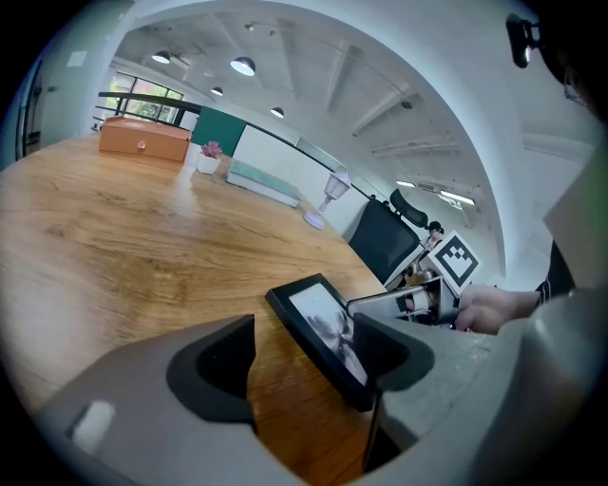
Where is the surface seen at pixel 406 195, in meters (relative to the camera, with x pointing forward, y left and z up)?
(5.357, -4.382, 2.183)

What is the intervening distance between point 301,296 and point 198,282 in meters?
0.115

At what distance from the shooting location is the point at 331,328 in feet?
0.497

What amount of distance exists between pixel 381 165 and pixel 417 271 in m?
6.574

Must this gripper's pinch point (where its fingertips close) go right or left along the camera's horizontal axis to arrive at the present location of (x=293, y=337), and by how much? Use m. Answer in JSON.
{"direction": "left", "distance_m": 0.021}

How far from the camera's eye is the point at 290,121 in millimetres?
4216

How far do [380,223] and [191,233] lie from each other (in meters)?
1.057

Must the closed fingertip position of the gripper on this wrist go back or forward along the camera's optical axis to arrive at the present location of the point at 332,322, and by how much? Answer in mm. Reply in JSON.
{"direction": "forward", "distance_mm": 51}

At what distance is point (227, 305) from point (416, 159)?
5.515 meters

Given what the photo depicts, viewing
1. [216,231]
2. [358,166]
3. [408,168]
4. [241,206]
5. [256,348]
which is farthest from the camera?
[358,166]

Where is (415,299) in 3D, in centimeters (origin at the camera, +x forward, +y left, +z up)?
(14.3, -13.3, -6.7)

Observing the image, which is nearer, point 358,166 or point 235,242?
point 235,242

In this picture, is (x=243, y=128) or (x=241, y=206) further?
(x=243, y=128)

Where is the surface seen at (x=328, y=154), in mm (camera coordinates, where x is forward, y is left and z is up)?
(5055, -866, 3571)

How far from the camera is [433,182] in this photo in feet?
11.490

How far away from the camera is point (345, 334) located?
155 mm

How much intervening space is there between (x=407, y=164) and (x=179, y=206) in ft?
19.984

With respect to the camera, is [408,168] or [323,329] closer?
[323,329]

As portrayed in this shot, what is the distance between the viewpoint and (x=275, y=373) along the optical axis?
0.308 ft

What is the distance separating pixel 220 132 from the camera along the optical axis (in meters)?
0.734

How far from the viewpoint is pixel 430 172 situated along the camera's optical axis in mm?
3352

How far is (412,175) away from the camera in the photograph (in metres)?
4.343

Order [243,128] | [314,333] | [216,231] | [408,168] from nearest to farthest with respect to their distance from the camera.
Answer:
[314,333] → [216,231] → [243,128] → [408,168]

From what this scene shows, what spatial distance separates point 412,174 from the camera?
4311 mm

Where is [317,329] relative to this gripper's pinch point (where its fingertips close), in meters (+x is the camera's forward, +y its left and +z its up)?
(0.031, -0.004, -0.039)

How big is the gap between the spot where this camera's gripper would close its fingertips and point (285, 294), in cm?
5.6

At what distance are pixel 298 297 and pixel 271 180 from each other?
1.411 feet
